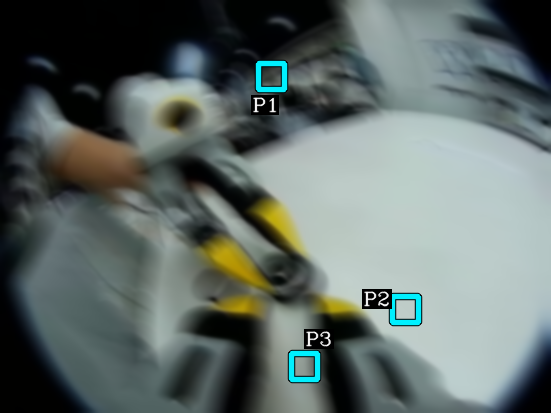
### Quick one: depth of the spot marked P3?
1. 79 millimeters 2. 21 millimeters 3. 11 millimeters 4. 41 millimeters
1. 79 millimeters

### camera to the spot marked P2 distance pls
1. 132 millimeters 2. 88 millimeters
2. 88 millimeters

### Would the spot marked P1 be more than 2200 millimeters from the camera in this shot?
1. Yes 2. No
1. Yes

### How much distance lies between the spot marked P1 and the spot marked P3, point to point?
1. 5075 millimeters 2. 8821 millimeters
1. 5075 millimeters

